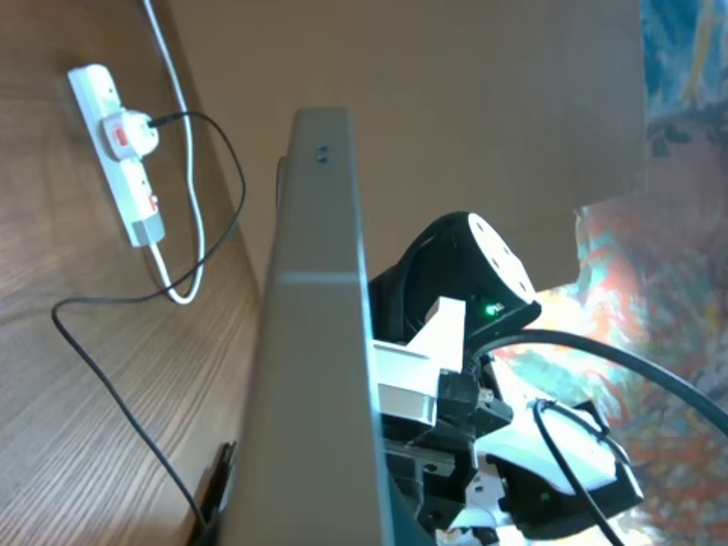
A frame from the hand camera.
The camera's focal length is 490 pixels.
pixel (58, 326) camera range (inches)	15.7
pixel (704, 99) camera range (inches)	86.7
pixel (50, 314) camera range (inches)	15.5
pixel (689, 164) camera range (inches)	90.7
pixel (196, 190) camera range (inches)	30.5
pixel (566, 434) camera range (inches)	15.2
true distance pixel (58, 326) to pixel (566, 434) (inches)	16.6
